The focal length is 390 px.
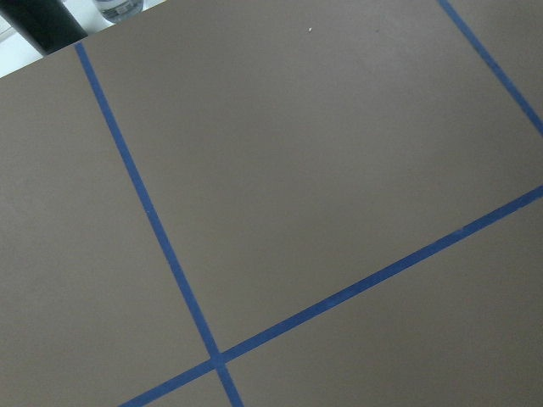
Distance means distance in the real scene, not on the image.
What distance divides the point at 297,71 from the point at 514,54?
0.23 meters

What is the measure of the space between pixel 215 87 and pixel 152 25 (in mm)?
116

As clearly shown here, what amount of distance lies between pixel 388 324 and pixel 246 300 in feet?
0.44

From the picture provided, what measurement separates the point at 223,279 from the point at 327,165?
156 mm

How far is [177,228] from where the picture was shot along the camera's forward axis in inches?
15.85

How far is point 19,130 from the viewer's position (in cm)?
44.2

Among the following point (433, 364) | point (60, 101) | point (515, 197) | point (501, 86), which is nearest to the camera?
point (433, 364)

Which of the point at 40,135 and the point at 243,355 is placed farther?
the point at 40,135

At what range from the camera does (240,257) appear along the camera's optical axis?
0.39 metres

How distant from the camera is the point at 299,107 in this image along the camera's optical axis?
0.43 metres

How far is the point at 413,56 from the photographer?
1.423 feet

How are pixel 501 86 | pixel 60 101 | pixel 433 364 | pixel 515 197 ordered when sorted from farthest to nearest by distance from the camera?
pixel 60 101, pixel 501 86, pixel 515 197, pixel 433 364

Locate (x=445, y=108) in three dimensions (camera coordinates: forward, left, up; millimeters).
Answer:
(415, -182, 102)

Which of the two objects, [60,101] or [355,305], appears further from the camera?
[60,101]

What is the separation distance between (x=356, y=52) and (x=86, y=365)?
42.7 centimetres

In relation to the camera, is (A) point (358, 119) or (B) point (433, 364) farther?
(A) point (358, 119)

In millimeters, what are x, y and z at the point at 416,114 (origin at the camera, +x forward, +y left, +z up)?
(416, -152, 97)

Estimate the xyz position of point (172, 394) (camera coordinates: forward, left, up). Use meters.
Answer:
(0.364, 0.092, -0.174)

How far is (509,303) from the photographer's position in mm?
365

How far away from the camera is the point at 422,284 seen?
373 mm

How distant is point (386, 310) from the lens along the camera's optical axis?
0.37 metres

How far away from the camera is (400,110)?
41.9cm

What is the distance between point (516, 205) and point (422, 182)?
91 mm
